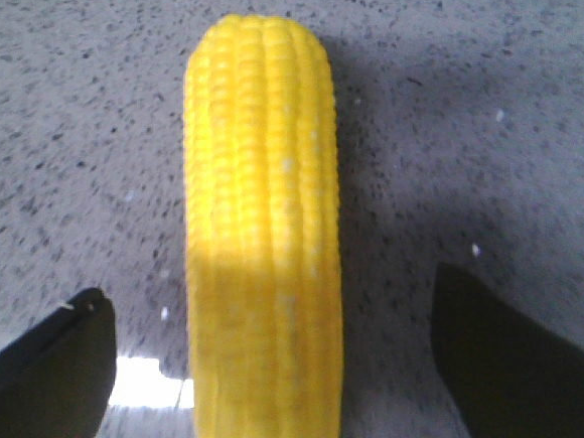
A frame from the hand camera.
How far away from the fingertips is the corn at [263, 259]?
0.023 m

